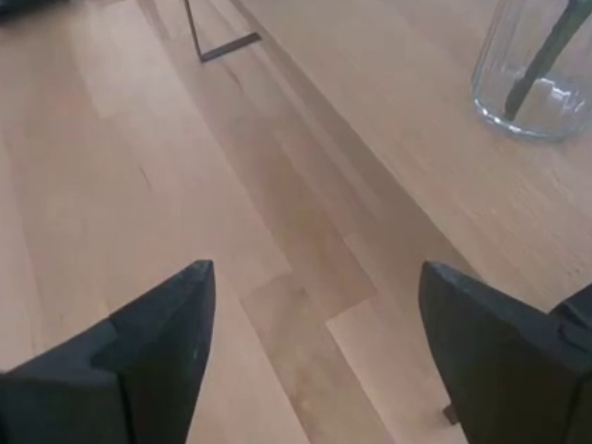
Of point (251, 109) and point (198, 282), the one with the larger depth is point (251, 109).
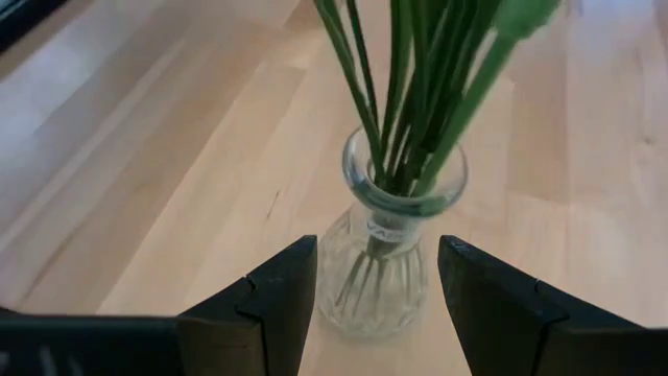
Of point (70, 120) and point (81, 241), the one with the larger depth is point (70, 120).
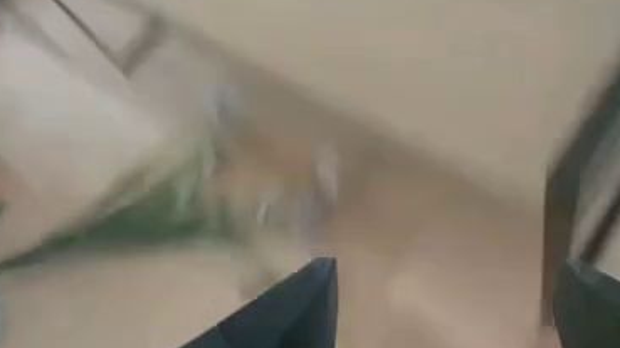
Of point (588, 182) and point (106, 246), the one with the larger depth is point (106, 246).
